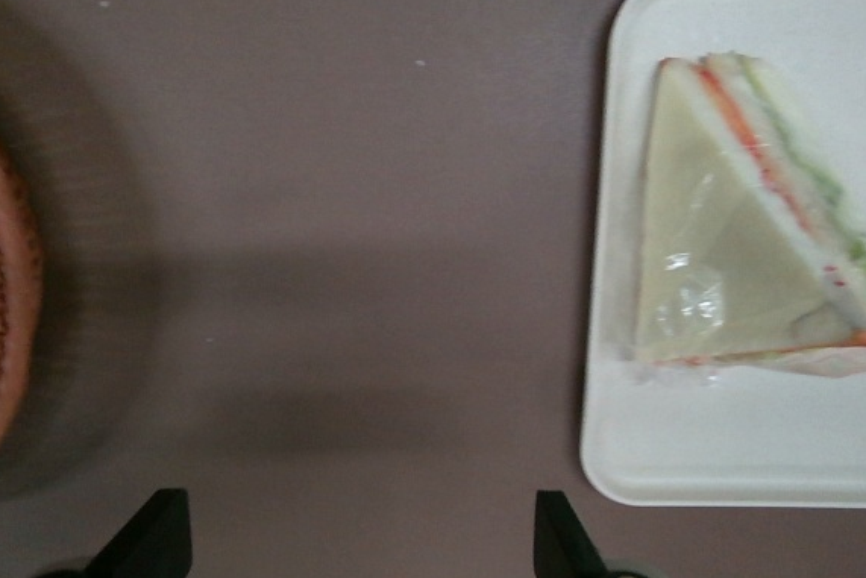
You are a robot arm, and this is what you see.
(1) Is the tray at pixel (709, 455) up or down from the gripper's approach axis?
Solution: down
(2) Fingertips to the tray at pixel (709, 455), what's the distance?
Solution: 0.238 m
